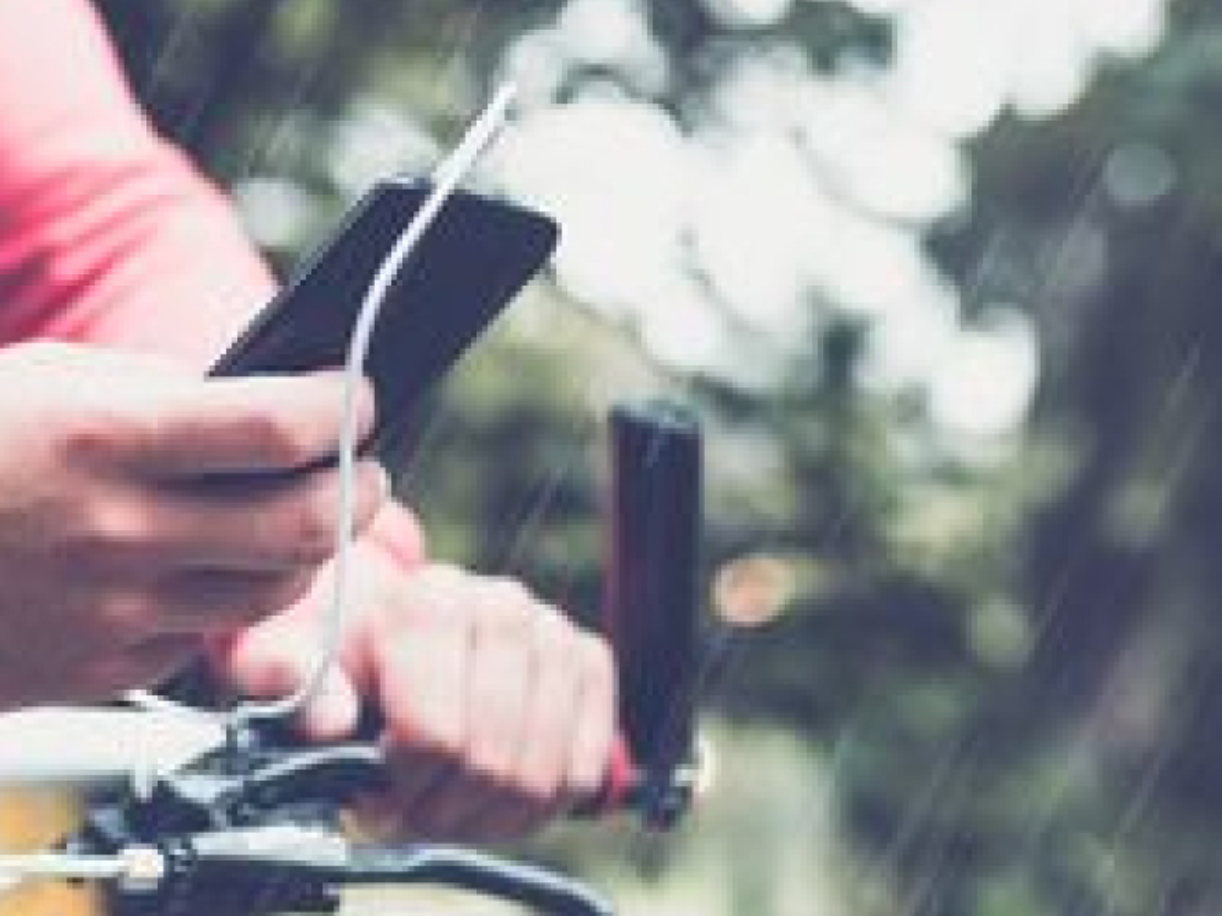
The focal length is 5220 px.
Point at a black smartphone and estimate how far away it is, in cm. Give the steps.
Position in the image: (416, 297)
Opposite edges: (208, 371), (549, 219)
Span in pixels = sqrt((549 - 208)**2 + (371 - 219)**2) = 373 px
True span ~ 9.4 cm
Distance = focal length * true span / span in pixels = 5220 * 9.4 / 373 = 131.5 cm
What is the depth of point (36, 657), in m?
1.379
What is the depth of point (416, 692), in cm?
170.9
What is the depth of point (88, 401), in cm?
130.8
